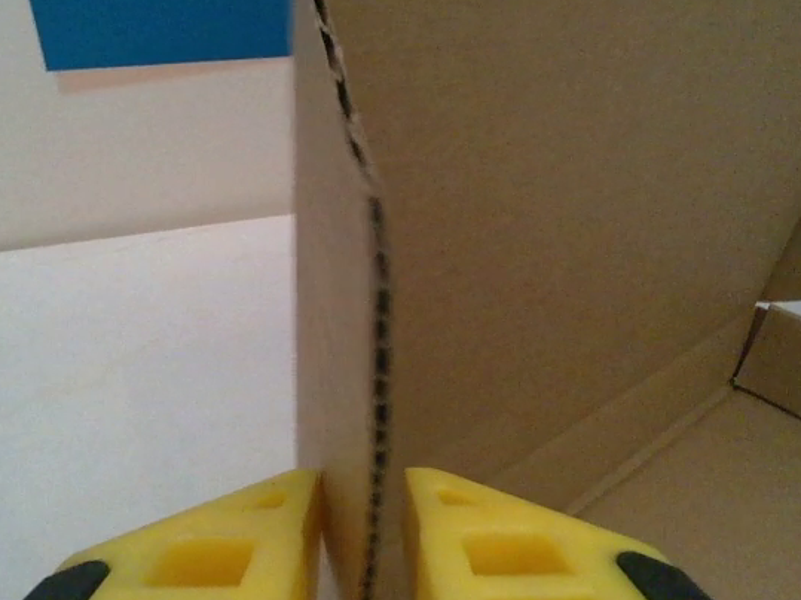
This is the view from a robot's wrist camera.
Lining my fingers up with the cardboard at pixel (644, 72) takes a sideways move of 6.2 centimetres right.
Aligning the fingers with the cardboard at pixel (644, 72), as seen in the wrist camera, takes a vertical move of 5.8 centimetres up.
The approach depth from the fingertips to the cardboard at pixel (644, 72) is about 6.6 centimetres.
